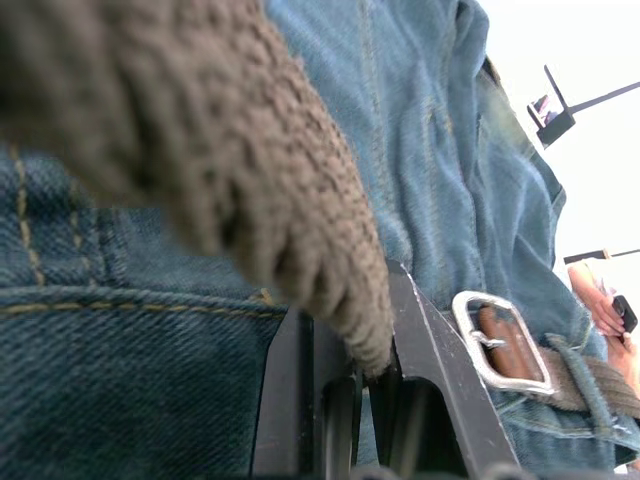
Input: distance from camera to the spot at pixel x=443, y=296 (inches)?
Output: 5.5 in
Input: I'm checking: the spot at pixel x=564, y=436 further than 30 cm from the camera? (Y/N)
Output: N
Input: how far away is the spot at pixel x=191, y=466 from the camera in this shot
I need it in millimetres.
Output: 72 mm
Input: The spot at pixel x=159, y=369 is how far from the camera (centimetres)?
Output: 7.2 cm
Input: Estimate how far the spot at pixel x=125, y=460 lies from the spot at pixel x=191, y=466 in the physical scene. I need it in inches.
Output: 0.5 in
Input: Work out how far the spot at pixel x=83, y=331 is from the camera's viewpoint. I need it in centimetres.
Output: 6.5 cm
